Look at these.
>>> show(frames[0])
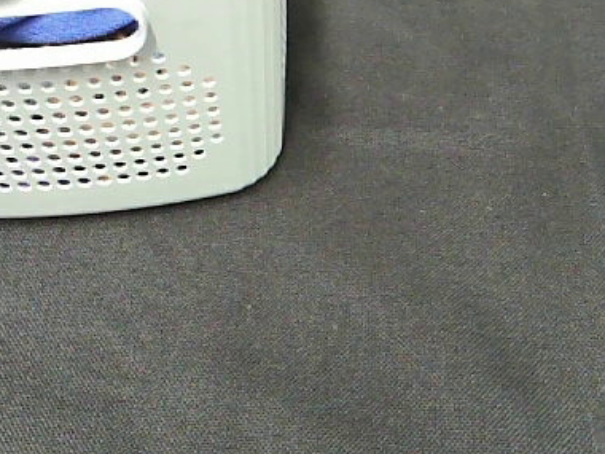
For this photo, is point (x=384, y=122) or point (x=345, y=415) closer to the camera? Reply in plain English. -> Point (x=345, y=415) is in front.
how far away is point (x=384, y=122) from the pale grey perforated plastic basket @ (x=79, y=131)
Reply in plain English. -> 0.193m or so.
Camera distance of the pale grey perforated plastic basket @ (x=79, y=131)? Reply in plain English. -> Maybe 0.379m.
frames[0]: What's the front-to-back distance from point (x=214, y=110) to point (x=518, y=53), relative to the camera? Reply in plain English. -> by 0.133m
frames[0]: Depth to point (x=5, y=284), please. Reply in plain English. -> Roughly 0.421m from the viewpoint.
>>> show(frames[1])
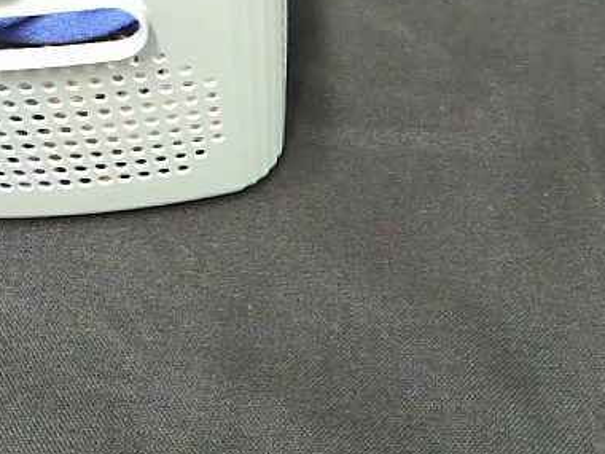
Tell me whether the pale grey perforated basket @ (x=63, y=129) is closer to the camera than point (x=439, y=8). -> yes
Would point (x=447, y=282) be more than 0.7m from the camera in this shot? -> no
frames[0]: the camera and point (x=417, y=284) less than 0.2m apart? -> no
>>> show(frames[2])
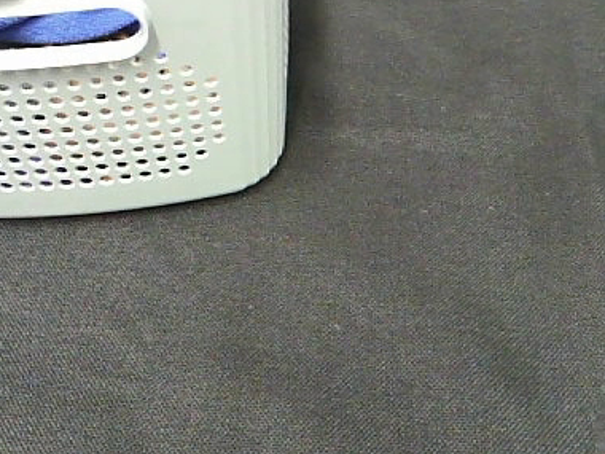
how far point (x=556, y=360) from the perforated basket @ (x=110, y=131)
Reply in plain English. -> Around 0.244m.
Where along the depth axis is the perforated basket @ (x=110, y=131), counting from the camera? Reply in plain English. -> 0.383m from the camera.
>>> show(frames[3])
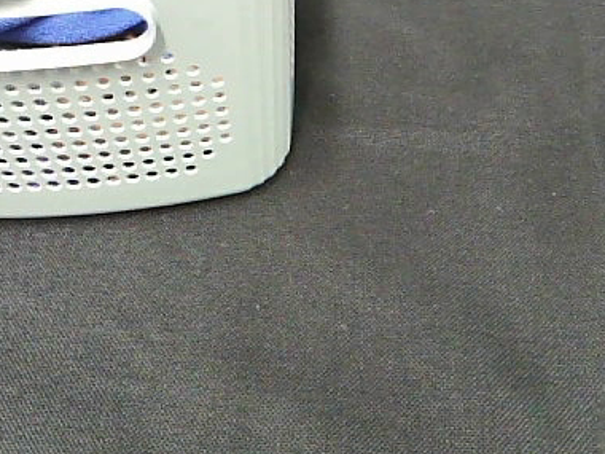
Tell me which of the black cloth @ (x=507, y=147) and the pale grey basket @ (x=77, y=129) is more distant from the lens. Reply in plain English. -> Farther: the black cloth
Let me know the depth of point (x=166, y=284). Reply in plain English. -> Point (x=166, y=284) sits about 0.419m away.
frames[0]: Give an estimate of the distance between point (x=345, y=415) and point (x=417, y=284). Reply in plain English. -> Somewhere around 0.081m.
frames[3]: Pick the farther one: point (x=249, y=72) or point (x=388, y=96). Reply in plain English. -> I'd go with point (x=388, y=96).
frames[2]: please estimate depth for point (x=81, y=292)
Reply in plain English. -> 0.417m from the camera.
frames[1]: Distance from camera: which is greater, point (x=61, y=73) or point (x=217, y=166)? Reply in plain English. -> I think point (x=217, y=166).
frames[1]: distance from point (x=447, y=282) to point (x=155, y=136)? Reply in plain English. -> ~0.170m
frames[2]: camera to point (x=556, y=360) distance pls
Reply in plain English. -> It's roughly 0.389m from the lens.
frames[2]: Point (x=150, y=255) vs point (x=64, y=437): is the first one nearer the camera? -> no
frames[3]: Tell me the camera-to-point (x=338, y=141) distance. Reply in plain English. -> About 0.477m.
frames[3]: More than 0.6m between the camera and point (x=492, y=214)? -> no
